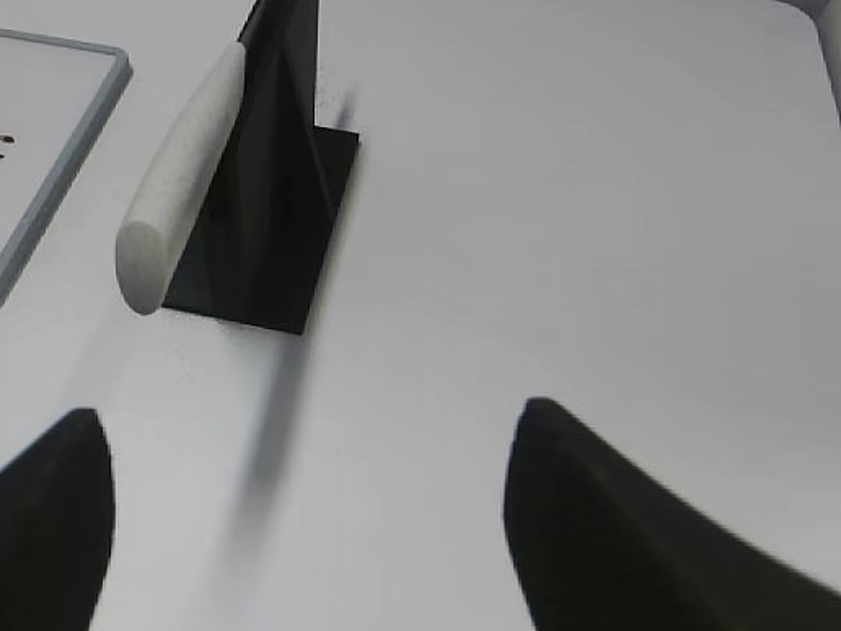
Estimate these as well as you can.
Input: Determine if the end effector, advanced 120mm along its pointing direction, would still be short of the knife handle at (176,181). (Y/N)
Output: Y
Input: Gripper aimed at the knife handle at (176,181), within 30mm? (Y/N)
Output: N
